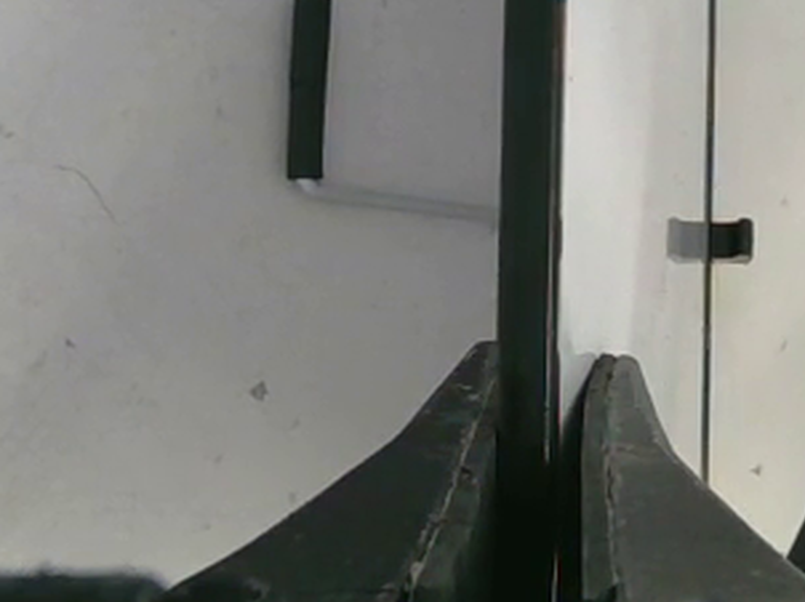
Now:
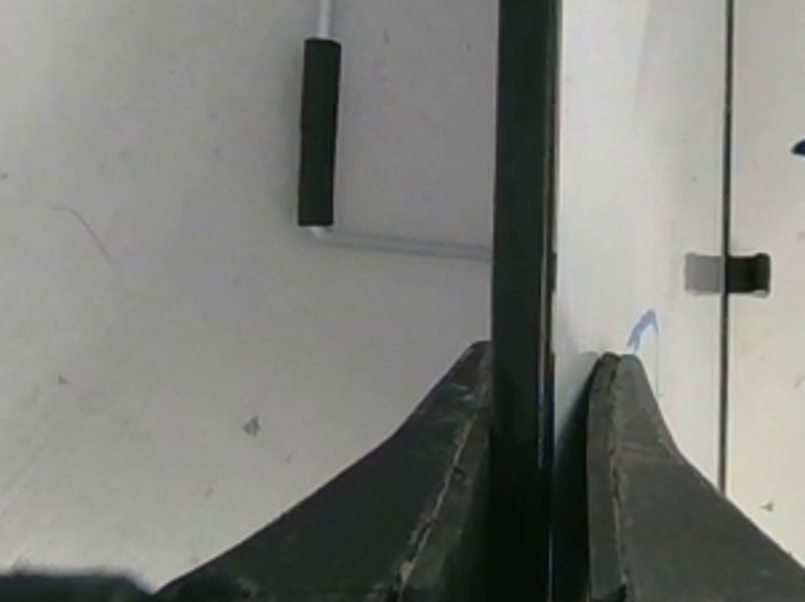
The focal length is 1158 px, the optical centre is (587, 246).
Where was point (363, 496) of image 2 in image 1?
on the gripper
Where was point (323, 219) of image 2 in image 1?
[313, 173]
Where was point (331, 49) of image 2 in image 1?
[321, 1]
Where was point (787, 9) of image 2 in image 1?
out of view
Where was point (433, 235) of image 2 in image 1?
[425, 193]
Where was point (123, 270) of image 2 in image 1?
[128, 232]
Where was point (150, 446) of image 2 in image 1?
[158, 410]
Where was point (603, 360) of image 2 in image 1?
on the gripper
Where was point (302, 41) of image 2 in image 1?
out of view
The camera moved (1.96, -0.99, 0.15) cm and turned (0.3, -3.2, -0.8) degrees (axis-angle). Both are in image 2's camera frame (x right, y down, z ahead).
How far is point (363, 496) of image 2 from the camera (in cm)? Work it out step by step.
Match in image 1: it moves with the camera, so can't triangulate
Estimated depth ~ 9.5 cm
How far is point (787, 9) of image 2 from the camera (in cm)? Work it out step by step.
Match in image 1: out of view, so can't triangulate
Estimated depth ~ 45.6 cm
